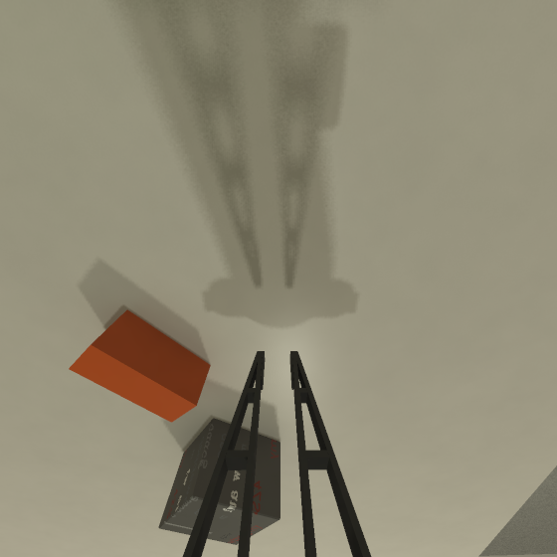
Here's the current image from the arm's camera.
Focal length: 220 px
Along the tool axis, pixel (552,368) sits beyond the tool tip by 1.1 in.
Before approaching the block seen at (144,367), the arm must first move 3.3 in to the left and 0.5 in down.
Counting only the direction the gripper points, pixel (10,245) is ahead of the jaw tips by 1.2 in.
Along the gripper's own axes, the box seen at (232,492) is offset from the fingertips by 1.4 in to the left, 5.1 in down and 0.7 in back.
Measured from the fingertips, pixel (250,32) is 6.0 in away.
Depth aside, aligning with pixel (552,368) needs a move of 8.6 in to the right and 1.7 in down.
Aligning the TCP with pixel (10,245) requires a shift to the left.
